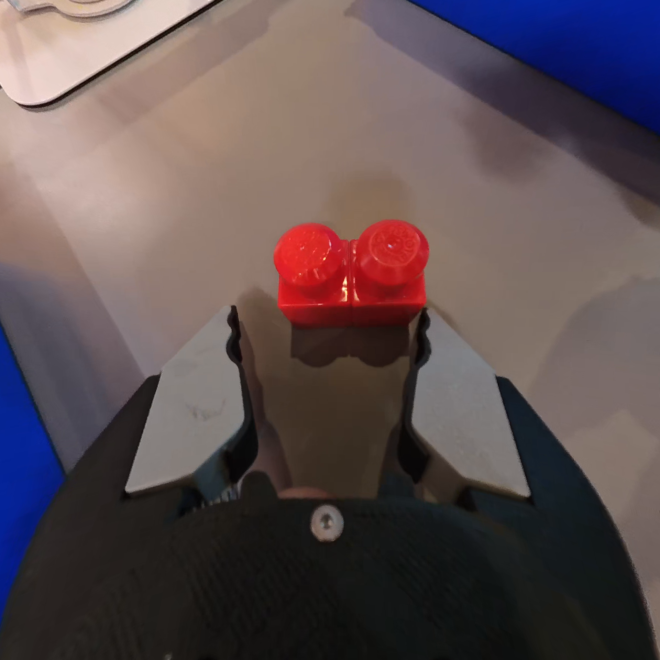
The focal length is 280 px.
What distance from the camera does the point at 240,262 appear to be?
167 mm

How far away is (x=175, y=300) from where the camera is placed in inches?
6.46

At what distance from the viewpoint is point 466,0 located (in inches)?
7.06

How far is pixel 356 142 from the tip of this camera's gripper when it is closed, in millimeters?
115

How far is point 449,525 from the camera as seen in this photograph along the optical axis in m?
0.049

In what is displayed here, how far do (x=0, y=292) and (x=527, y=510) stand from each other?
0.279 metres

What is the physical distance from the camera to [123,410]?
7.6 centimetres

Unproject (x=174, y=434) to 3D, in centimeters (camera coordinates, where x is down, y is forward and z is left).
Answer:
(2.6, 7.0, 3.9)

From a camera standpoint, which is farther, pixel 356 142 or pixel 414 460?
pixel 356 142

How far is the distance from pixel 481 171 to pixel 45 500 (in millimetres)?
286

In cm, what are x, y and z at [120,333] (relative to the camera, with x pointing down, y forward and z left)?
(0.2, 16.1, 12.2)

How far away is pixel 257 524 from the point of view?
0.162 ft

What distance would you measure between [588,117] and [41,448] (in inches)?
14.35

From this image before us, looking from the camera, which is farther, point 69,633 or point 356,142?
point 356,142

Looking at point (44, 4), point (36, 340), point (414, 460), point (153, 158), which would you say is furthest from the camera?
point (44, 4)

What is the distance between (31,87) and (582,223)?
0.395 m

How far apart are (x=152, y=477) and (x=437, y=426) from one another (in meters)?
0.068

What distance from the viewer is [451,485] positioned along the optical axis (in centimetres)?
6.2

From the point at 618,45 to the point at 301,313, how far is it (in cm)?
21.5

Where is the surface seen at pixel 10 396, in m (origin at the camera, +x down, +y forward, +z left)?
(0.034, 0.141, 0.163)

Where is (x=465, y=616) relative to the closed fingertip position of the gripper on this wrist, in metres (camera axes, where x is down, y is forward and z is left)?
(0.056, -0.113, -0.020)

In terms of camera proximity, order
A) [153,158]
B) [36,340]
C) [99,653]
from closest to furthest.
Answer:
1. [99,653]
2. [36,340]
3. [153,158]

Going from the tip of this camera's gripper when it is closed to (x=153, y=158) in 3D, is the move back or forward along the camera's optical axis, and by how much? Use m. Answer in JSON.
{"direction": "forward", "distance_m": 0.038}

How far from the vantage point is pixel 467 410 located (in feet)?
0.249

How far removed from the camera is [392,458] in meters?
0.136

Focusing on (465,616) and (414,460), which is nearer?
(465,616)

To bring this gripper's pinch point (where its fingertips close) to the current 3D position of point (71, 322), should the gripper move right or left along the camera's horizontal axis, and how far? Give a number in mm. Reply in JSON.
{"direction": "left", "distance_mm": 154}
